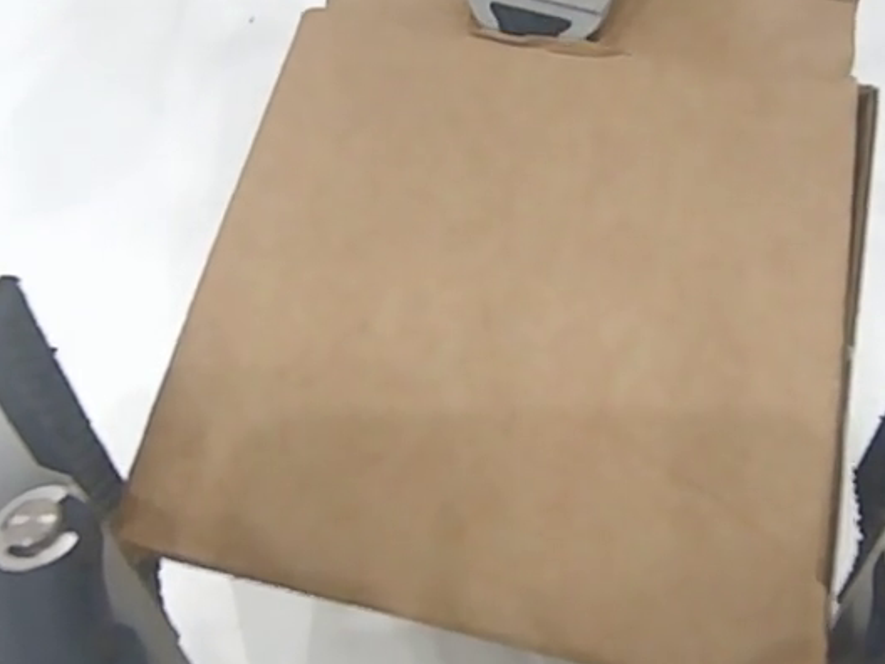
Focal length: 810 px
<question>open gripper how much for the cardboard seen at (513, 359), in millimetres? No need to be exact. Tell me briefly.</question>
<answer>Just about 81 mm.</answer>
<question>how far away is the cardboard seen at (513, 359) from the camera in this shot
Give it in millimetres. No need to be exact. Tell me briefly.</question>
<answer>94 mm from the camera.</answer>
